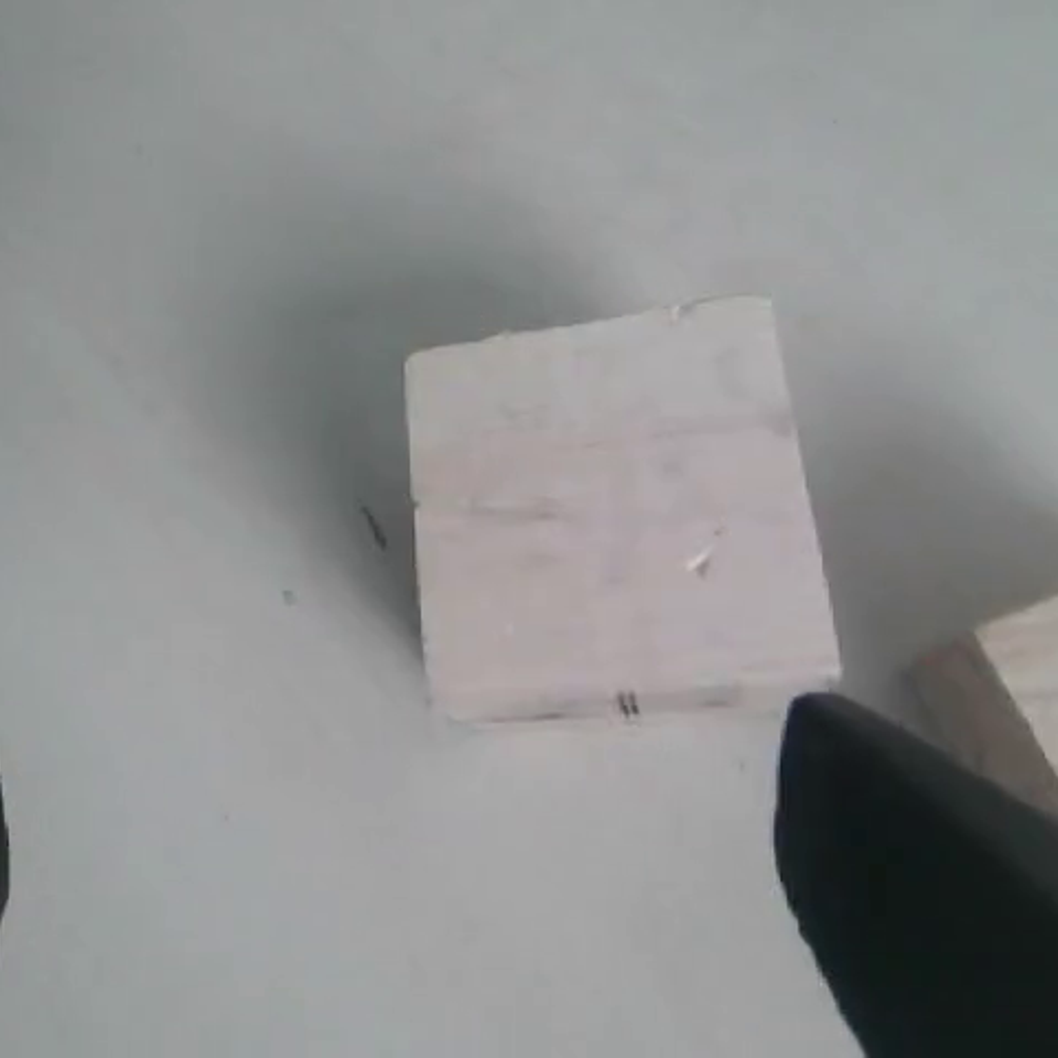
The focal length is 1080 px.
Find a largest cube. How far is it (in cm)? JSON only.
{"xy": [622, 552], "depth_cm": 22.1}
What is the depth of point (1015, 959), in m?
0.080
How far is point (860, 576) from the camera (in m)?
0.282
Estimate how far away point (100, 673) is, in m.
0.324
